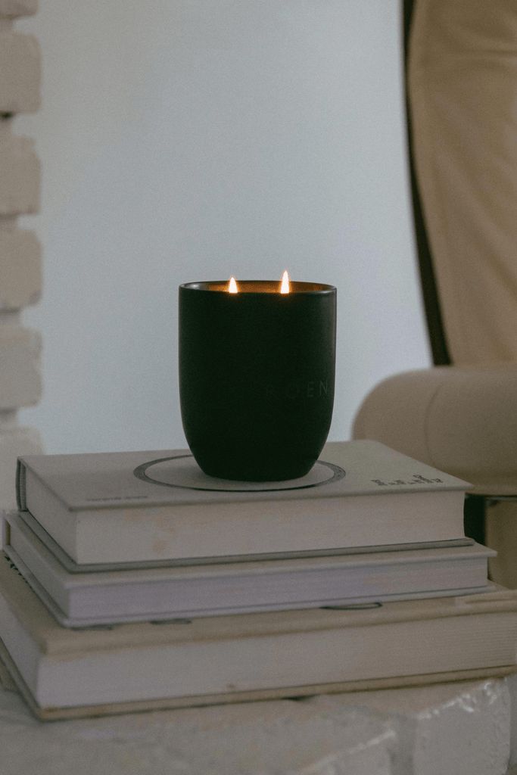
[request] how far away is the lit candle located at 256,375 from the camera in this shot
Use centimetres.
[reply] ~75.5 cm.
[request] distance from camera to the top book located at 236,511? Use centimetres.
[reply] ~72.7 cm.
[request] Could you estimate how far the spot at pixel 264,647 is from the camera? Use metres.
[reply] ~0.720 m.
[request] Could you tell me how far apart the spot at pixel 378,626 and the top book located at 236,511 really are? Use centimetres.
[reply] ~9.6 cm.
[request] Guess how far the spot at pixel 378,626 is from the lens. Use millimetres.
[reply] ~735 mm.
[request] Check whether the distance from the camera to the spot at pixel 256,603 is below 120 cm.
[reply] Yep.
